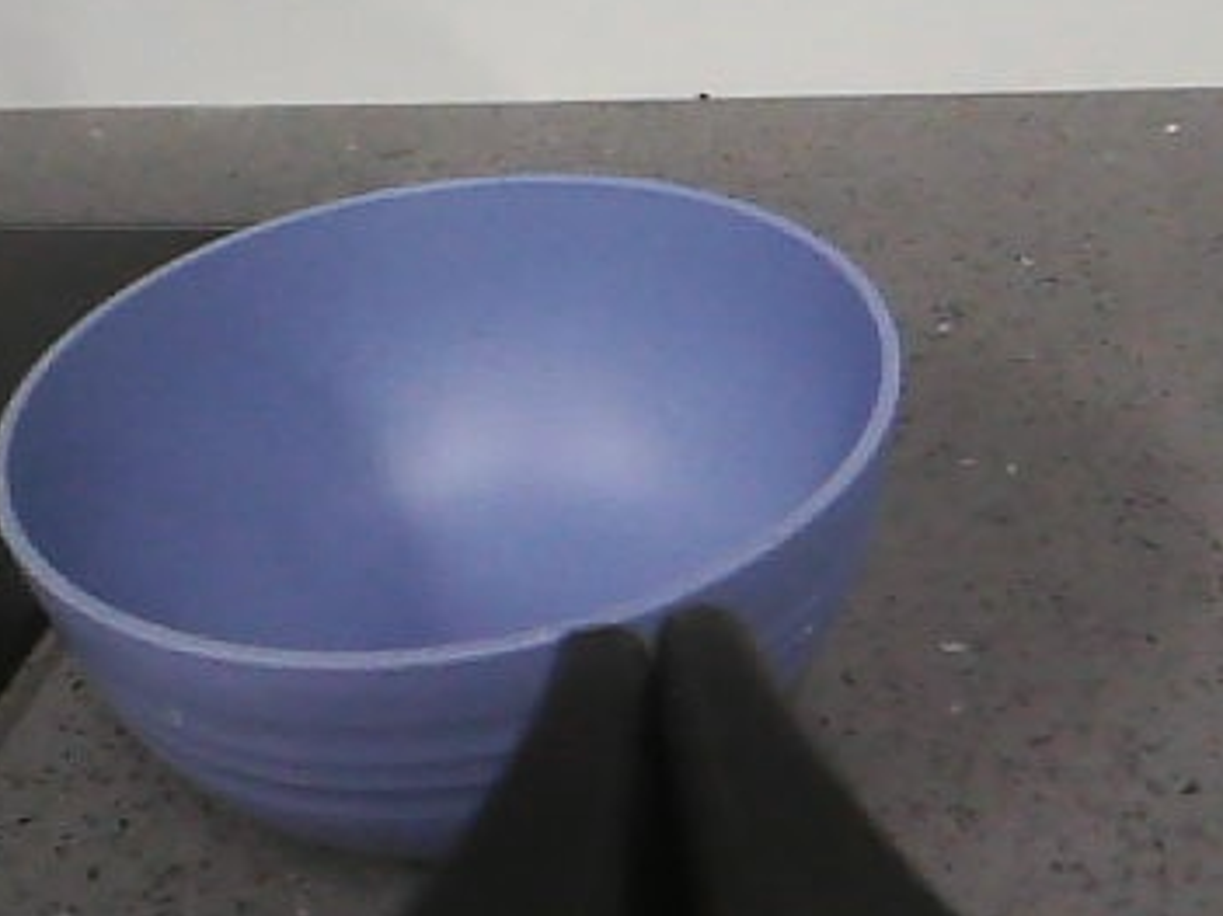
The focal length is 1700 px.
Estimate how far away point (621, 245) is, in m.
0.35
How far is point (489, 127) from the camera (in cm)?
56.6
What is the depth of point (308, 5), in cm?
58.2
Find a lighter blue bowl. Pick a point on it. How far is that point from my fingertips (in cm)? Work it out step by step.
Where the fingertips would meet: pixel (668, 743), depth ≈ 11.7 cm
Lighter blue bowl: pixel (402, 437), depth ≈ 35.2 cm
Forward = object depth − fingertip depth = 35.2 − 11.7 = 23.5 cm
Right of the fingertips ≈ -5.4 cm
Down from the fingertips ≈ 0.0 cm
Straight-line distance = √(forward² + right² + down²) = √(23.5² + (-5.4)² + 0.0²) = 24.1 cm
